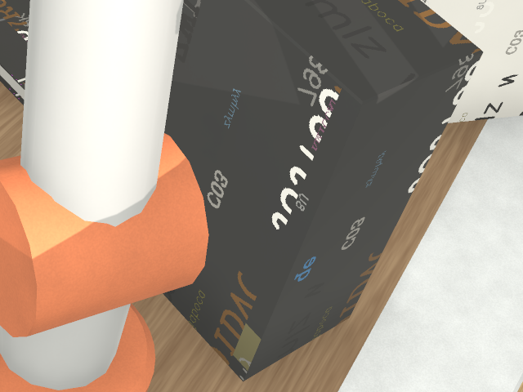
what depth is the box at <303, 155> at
about 16.3 inches
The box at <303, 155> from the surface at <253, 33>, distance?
about 1.8 inches
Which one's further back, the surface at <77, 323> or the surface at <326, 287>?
the surface at <326, 287>
